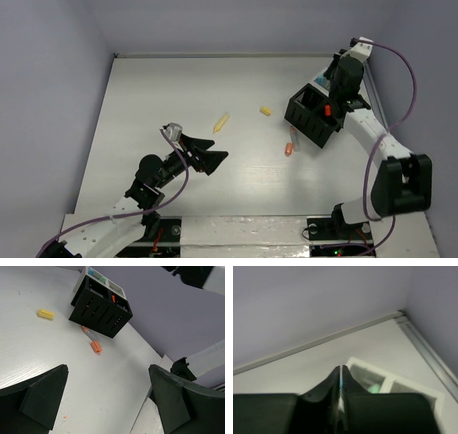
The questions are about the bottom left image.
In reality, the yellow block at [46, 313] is 0.026 m wide.
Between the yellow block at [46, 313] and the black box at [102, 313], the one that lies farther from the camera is the black box.
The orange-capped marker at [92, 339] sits 0.478 m from the camera.
